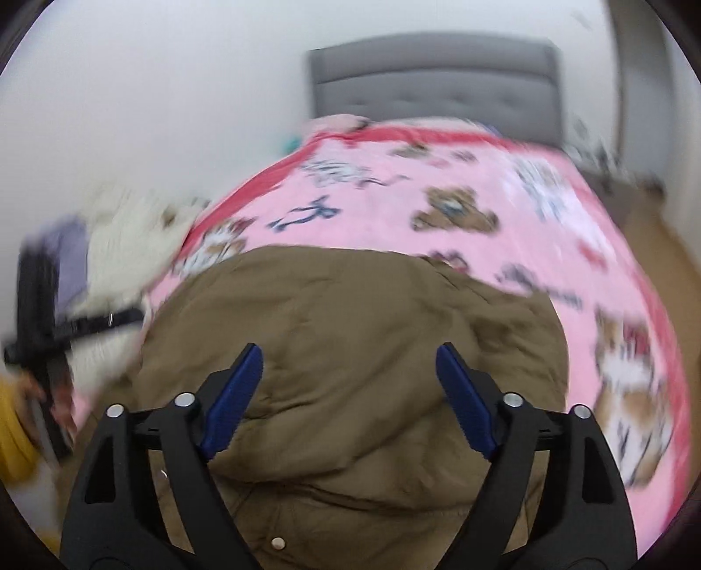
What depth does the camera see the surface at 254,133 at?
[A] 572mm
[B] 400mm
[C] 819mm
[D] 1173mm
D
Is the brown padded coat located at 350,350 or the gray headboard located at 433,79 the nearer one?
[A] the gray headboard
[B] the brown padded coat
B
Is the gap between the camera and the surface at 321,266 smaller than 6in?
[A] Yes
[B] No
B
